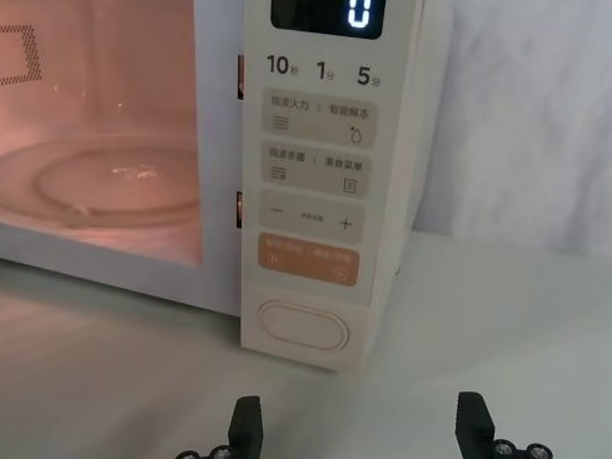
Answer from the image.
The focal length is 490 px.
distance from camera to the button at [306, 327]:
29.4 cm
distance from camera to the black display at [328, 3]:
22.1 cm
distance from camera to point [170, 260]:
34.0 cm
